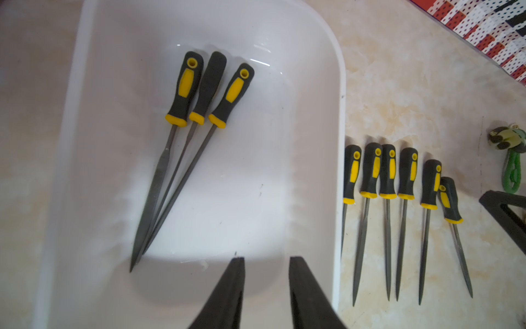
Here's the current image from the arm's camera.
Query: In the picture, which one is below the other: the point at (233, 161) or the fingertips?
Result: the fingertips
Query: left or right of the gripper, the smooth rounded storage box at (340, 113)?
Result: right
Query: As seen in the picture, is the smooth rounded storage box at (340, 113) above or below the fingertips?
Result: above
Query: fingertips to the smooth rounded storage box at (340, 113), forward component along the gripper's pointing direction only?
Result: 7.8 cm
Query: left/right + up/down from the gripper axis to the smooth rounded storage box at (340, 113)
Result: 5.6 cm to the right, then 5.6 cm up
